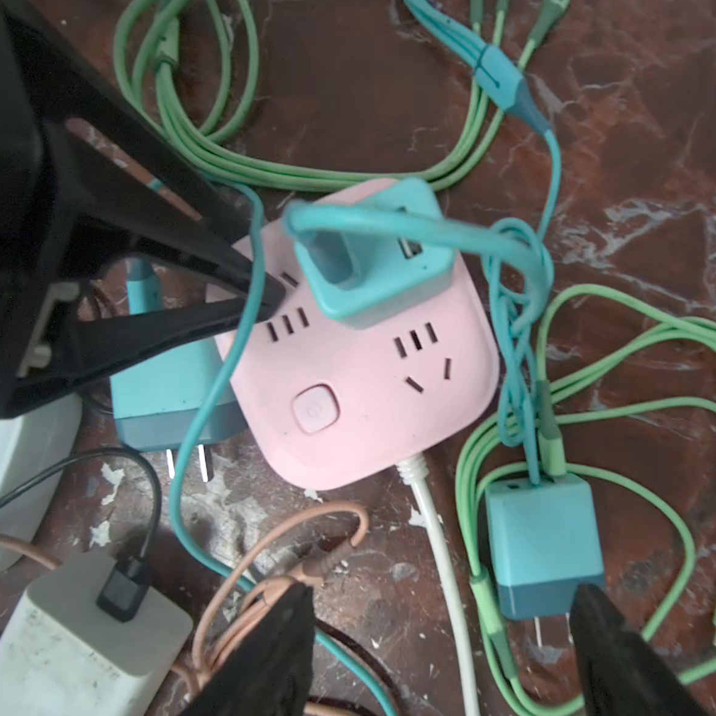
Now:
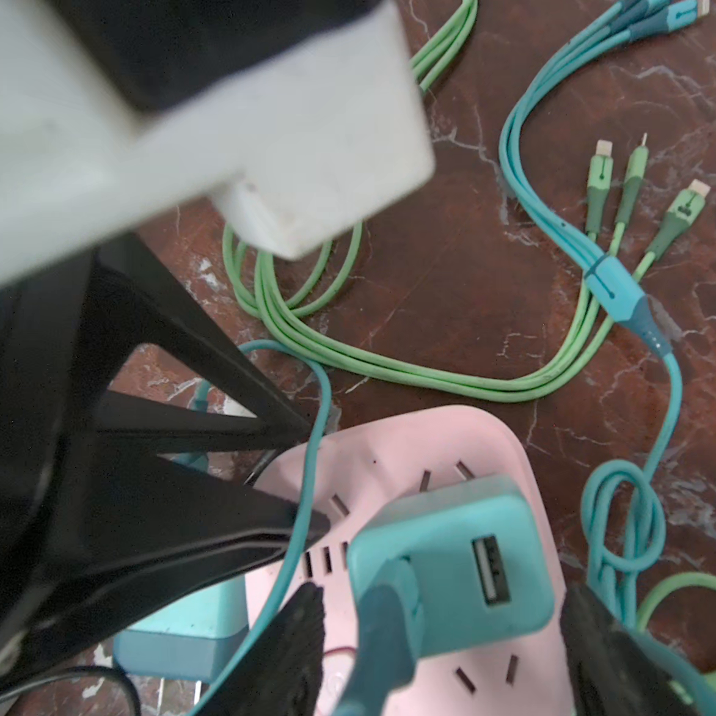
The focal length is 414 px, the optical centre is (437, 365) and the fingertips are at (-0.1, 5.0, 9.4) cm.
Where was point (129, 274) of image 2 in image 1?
[35, 26]
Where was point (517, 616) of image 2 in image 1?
[426, 263]
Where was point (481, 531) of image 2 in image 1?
[394, 204]
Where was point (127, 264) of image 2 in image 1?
[29, 16]
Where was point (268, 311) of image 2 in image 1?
[181, 139]
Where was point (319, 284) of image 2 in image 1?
[227, 109]
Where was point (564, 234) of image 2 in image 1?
[449, 31]
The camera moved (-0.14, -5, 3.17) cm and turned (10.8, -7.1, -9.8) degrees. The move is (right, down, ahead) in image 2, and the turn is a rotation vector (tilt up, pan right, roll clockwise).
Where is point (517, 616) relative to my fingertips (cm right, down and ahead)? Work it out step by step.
In image 1: (426, 263)
Lens distortion: small, but non-square pixels can throw off triangulation
Estimated depth: about 8.1 cm
Right of the camera: about 1.6 cm
Down from the camera: about 4.6 cm
From the fingertips = (right, down, depth) - fingertips = (1.6, 4.6, 8.1) - (-0.1, 5.0, 9.4) = (1.7, -0.4, -1.3) cm
Would closing now pinch that exact spot? yes
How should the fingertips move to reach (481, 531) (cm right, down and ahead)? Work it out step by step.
In image 1: (394, 204)
Lens distortion: small, but non-square pixels can throw off triangulation
Estimated depth: about 8.5 cm
Right of the camera: about 0.9 cm
Down from the camera: about 3.2 cm
From the fingertips = (right, down, depth) - fingertips = (0.9, 3.2, 8.5) - (-0.1, 5.0, 9.4) = (1.0, -1.8, -0.9) cm
Would closing now pinch that exact spot? no
